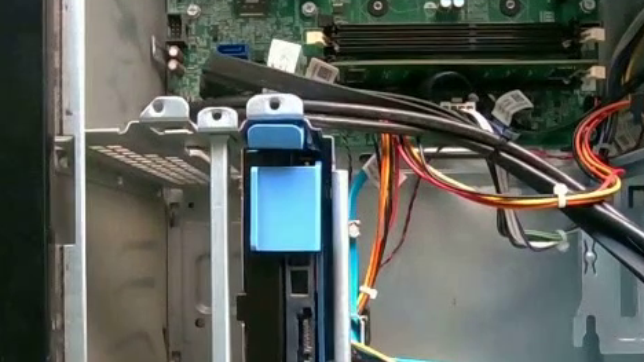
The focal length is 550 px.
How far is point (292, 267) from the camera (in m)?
0.17
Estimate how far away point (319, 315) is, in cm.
17.5
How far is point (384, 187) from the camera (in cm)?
25.1
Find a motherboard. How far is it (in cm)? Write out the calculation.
Position in the image: (428, 6)
Opposite edges: (168, 29), (599, 29)
Size in the image = 599 - 168 = 431 px
Physical size ~ 23.4 cm
Depth = focal length * physical size / size in the image = 550 * 23.4 / 431 = 29.9 cm
